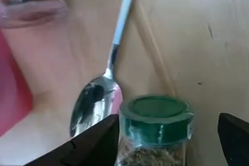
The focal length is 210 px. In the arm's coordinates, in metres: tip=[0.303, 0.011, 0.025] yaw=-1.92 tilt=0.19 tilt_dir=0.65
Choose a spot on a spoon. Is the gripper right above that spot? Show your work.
Spoon: at (97, 93)
Spot straight below the gripper: (169, 119)
Error right in the image: about -0.051 m
Error up in the image: about 0.006 m
Image right, in the arm's axes = (cos(yaw), sin(yaw)) = (cos(-1.92), sin(-1.92)) = (-0.342, -0.940)
Image up, in the arm's axes = (-sin(yaw), cos(yaw)) = (0.940, -0.342)
Move = error right * image right + error up * image up = -0.051 * (-0.342, -0.940) + 0.006 * (0.940, -0.342) = (0.023, 0.046) m
New position = tip + move = (0.303, 0.011) + (0.023, 0.046) = (0.326, 0.057) m
Length of the move = sqrt(0.023^2 + 0.046^2) = 0.051 m
Lined up (within 0.02 m)? 0.051 >= 0.02, so no
